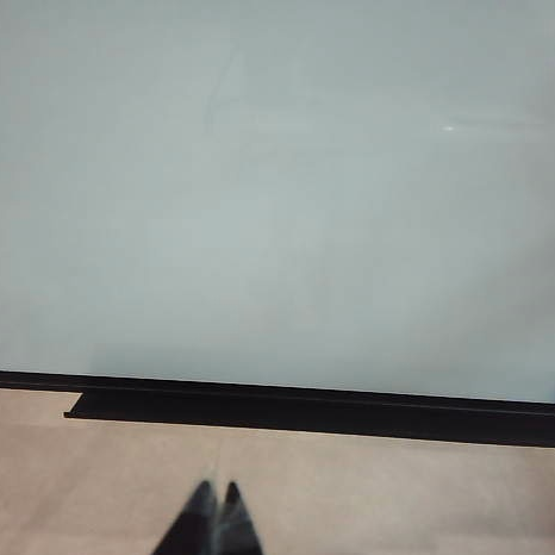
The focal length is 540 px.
- gripper advance to level with the whiteboard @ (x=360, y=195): 0.383 m
- required lateral move for the whiteboard: right
